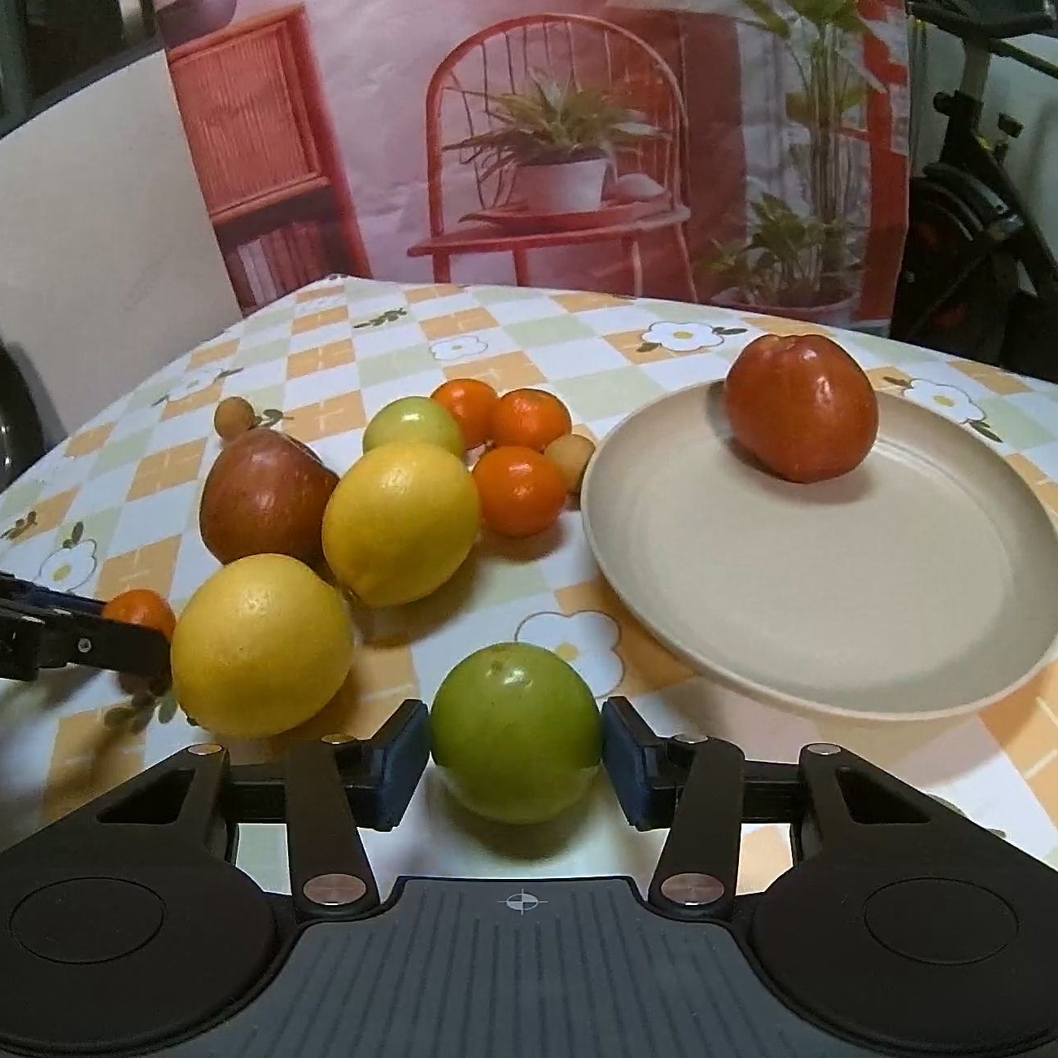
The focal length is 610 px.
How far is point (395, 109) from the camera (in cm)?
66.3
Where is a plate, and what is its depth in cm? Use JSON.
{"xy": [907, 585], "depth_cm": 19.2}
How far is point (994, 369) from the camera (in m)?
0.321
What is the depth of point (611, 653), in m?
0.200
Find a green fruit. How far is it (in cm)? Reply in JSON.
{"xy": [513, 718], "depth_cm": 11.9}
